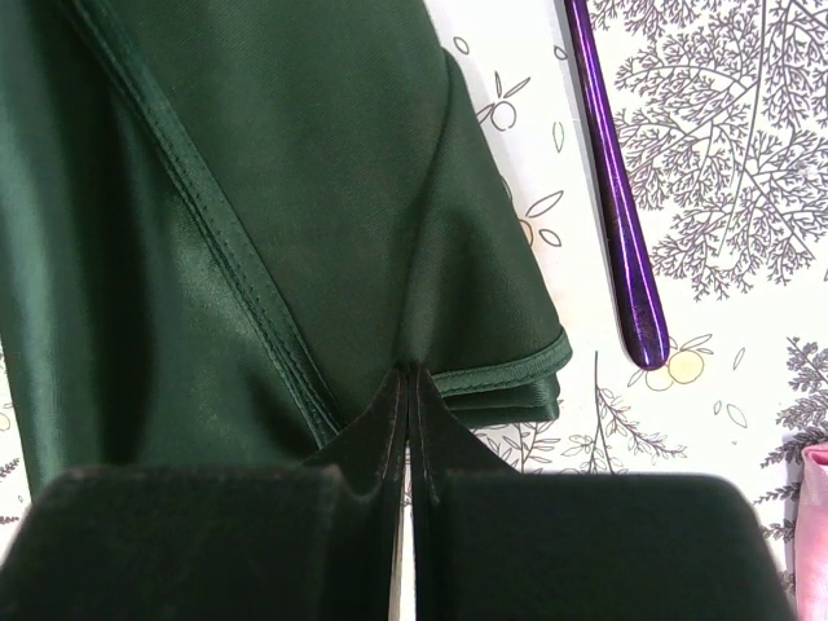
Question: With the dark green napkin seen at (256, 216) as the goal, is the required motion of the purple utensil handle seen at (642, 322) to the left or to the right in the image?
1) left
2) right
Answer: 1) left

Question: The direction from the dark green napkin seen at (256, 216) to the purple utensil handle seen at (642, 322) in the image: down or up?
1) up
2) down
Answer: 2) down

